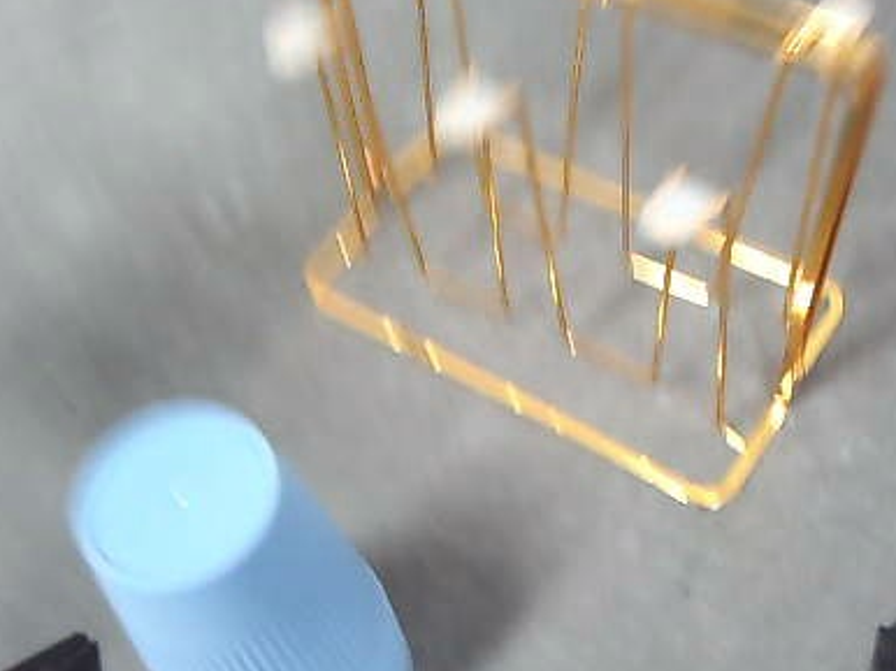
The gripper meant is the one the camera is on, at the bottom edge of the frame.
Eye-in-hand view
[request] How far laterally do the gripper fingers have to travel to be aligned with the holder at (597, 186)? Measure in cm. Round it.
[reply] Centering the tool tip on the holder at (597, 186) calls for a sideways translation of 6 centimetres right.
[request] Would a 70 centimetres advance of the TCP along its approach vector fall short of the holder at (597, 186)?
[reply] no
